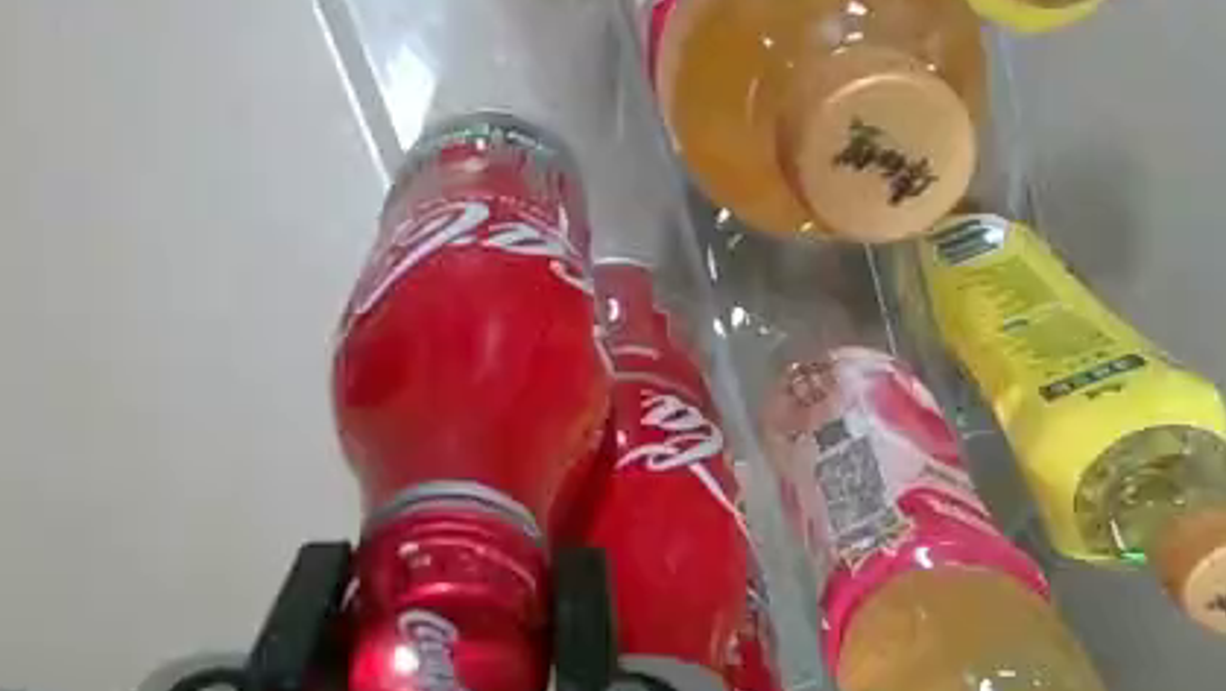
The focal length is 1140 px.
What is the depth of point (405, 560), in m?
0.141
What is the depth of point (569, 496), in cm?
17.9
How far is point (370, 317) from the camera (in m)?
0.196
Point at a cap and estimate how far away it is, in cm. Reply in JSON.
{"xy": [873, 130], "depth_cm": 18.0}
